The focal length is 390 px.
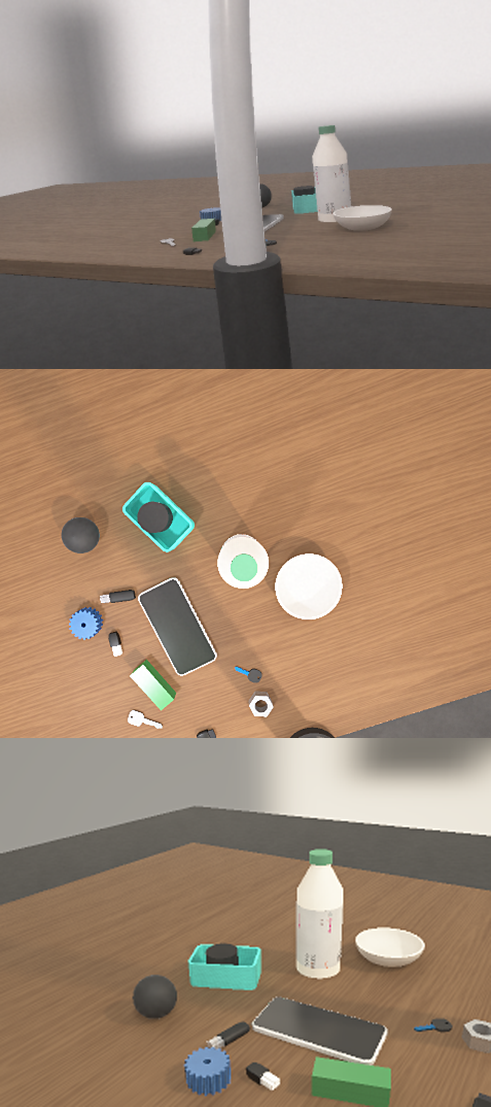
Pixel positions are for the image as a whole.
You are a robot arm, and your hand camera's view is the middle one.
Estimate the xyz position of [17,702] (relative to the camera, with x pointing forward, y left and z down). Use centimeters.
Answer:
(60.5, 36.9, 24.1)

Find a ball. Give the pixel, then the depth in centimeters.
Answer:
[80,535], 53.5 centimeters

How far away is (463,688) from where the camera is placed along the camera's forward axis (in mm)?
623

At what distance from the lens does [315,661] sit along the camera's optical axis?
2.011ft

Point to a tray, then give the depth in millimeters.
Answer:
(177, 521), 586 millimeters

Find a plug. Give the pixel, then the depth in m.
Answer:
[119,596], 0.584 m

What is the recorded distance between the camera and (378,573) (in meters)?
0.60

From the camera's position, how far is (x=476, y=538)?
60.4cm

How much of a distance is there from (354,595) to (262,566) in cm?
20.7

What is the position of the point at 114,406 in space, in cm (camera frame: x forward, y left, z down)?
(57.2, 19.5, -21.8)

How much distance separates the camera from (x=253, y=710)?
0.60 metres

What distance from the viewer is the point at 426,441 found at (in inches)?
23.23

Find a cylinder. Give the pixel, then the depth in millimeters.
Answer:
[154, 517], 544 millimeters

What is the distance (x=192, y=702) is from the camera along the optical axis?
0.61 metres

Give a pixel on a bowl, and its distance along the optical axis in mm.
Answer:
(308,586), 599 mm

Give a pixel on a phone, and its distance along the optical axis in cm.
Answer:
(177, 625), 59.4 cm

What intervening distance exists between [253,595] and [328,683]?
0.18m

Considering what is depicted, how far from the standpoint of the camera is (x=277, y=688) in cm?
61.5
